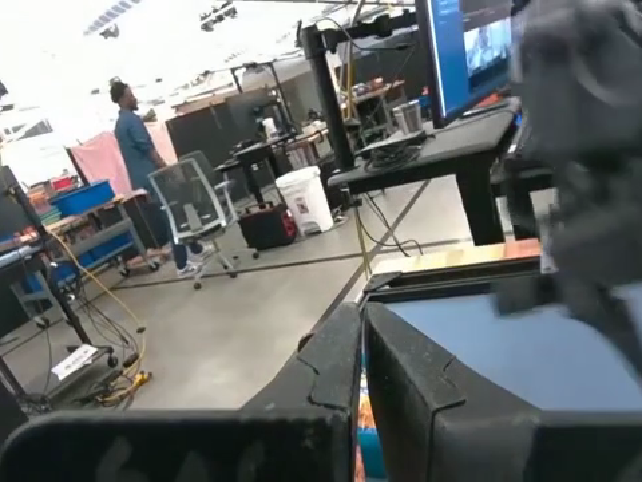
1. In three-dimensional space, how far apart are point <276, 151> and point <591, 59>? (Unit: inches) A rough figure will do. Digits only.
186
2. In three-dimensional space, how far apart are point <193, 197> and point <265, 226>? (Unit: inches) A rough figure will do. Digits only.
30
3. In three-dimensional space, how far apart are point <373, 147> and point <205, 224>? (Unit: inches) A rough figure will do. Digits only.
118
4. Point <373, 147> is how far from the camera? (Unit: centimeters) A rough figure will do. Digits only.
125
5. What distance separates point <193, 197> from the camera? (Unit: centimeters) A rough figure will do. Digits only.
394
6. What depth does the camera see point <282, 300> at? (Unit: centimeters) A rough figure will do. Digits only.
316
